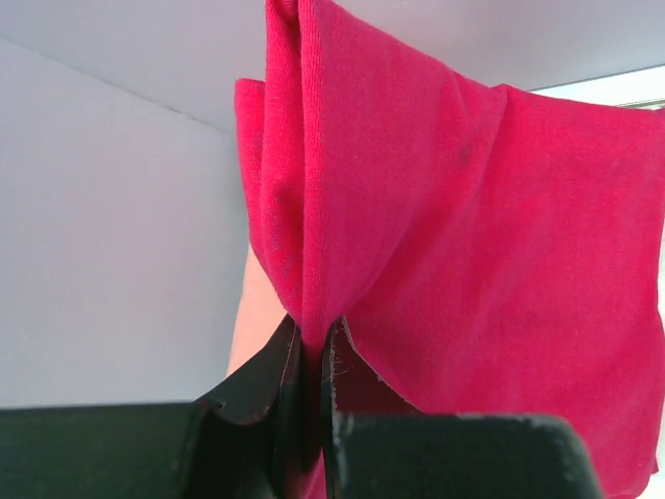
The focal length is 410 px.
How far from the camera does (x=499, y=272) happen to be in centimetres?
19.4

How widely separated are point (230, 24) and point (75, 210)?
0.579 feet

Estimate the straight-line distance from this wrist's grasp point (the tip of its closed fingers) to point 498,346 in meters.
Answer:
0.094

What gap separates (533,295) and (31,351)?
0.315m

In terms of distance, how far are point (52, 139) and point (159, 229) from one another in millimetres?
102

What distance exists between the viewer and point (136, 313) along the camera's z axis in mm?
333

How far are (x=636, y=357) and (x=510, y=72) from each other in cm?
17.9

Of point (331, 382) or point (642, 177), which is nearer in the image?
point (331, 382)

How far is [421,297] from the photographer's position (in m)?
0.172

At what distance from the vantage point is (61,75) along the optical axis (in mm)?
286

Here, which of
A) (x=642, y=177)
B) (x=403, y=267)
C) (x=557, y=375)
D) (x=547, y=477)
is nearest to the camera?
(x=547, y=477)

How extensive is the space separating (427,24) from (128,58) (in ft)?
0.660

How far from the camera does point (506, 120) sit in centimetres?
20.2

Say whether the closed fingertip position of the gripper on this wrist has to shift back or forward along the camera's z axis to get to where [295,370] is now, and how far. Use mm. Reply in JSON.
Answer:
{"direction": "back", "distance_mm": 58}

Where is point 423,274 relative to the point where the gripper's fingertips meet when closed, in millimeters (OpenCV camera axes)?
(44, -15, 23)

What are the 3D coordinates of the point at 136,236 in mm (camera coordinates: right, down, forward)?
(-167, -14, 333)

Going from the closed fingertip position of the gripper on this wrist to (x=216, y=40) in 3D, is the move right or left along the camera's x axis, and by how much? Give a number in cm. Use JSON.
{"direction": "left", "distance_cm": 6.7}

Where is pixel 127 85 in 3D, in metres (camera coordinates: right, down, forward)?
(-0.167, -0.131, 0.315)

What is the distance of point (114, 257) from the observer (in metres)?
0.318

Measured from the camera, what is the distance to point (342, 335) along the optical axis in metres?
0.116

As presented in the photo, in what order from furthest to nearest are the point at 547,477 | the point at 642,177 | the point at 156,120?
1. the point at 156,120
2. the point at 642,177
3. the point at 547,477

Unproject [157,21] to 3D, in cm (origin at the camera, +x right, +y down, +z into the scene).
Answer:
(-10.4, -13.2, 22.9)

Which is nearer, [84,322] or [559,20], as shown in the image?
[559,20]

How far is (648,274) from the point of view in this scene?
0.653ft

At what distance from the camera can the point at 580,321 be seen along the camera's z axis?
0.628 ft

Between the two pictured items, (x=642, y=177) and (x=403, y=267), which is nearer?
(x=403, y=267)

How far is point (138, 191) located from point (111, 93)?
0.257 ft
